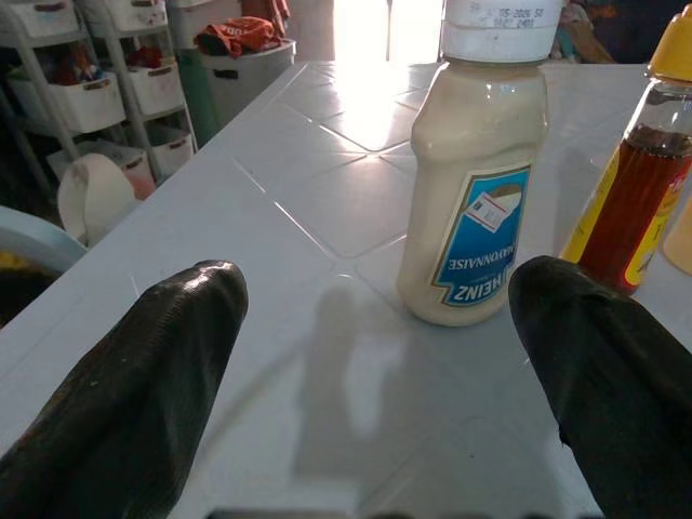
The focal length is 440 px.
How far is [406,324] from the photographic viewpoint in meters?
0.222

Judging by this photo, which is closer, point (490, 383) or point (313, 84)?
point (490, 383)

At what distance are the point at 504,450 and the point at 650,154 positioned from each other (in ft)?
0.456

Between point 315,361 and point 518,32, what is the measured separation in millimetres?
154

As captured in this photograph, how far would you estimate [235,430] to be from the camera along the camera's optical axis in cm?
17.7

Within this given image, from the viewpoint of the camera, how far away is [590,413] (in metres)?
0.073

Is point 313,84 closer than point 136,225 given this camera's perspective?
No

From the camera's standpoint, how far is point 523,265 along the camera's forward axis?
9.8 centimetres

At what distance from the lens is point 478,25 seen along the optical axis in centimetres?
14.2

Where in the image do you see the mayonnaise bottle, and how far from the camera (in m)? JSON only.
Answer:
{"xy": [471, 195], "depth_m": 0.170}

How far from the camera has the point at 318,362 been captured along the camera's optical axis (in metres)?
0.204

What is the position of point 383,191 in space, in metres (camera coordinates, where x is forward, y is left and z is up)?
(0.346, -0.027, 0.053)

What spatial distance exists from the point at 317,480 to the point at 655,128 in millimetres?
198

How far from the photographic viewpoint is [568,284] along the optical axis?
0.263 feet

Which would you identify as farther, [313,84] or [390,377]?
[313,84]

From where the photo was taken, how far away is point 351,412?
0.182 meters

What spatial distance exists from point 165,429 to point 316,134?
0.424m

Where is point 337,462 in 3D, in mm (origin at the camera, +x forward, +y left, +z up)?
(165, 4, -76)
